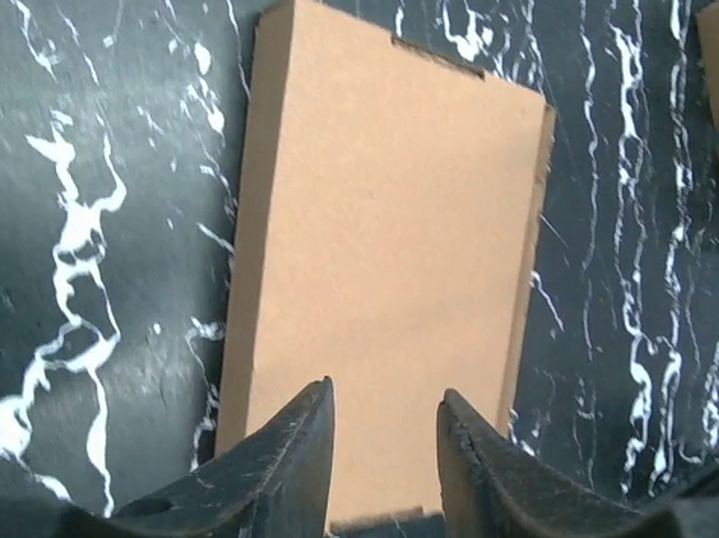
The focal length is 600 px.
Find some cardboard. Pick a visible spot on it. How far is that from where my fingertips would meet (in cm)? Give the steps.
Where the fingertips would meet: at (382, 398), depth ≈ 14.9 cm
Cardboard: at (395, 162), depth ≈ 23.3 cm
Forward = object depth - fingertip depth = 23.3 - 14.9 = 8.4 cm
Right of the fingertips ≈ 0.4 cm
Down from the fingertips ≈ -8.1 cm
Total distance = sqrt(forward^2 + right^2 + down^2) = sqrt(8.4^2 + 0.4^2 + (-8.1)^2) = 11.7 cm
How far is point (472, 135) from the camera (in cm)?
25.4
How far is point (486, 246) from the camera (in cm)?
26.8
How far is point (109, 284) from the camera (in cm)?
21.2
